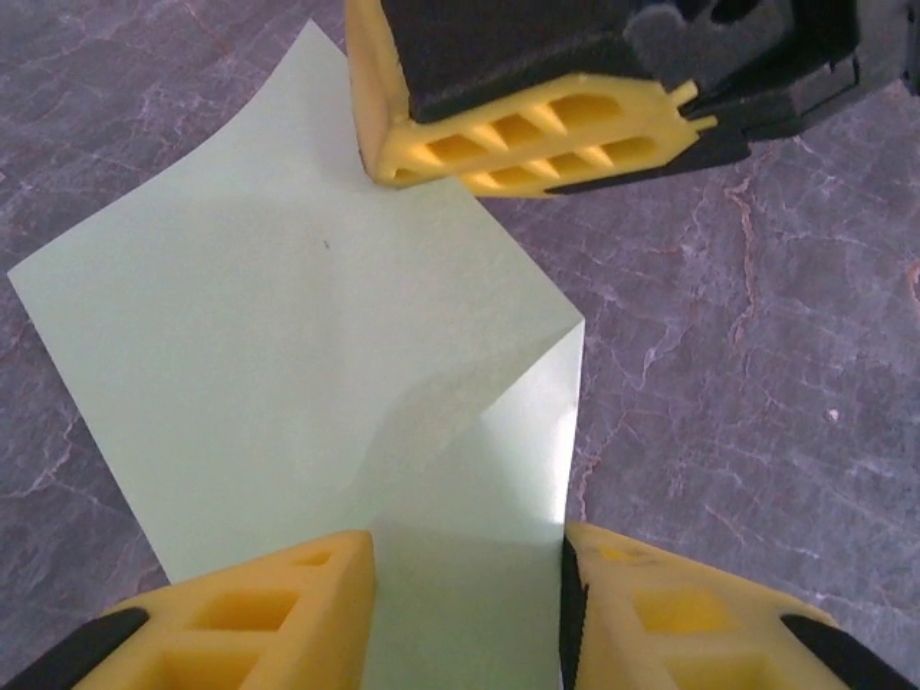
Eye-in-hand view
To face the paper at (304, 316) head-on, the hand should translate 3.5 cm left and 2.3 cm up.
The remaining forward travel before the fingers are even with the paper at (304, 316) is 4.5 cm.
